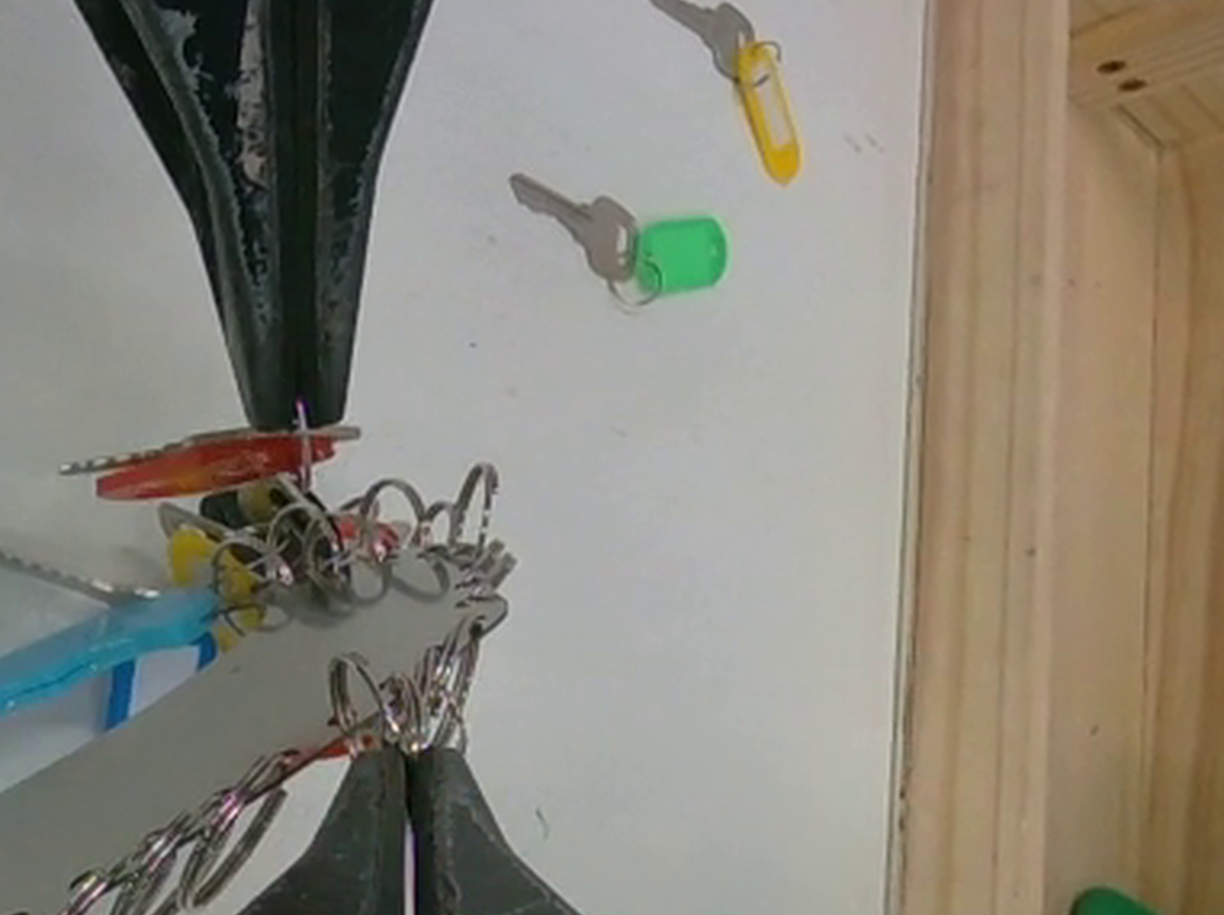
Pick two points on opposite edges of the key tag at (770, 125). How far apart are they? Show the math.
Physical size ≈ 4.9 cm
Edges: (751, 44), (785, 185)
Size in the image = sqrt((785 - 751)^2 + (185 - 44)^2) = 145 px
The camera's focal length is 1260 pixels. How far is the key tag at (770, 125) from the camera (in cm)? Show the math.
Depth = focal length * physical size / size in the image = 1260 * 4.9 / 145 = 42.6 cm
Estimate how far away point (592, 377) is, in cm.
38.1
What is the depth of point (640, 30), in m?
0.40
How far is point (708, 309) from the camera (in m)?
0.42
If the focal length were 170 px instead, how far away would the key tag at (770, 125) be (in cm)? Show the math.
Depth = focal length * physical size / size in the image = 170 * 4.9 / 145 = 5.7 cm
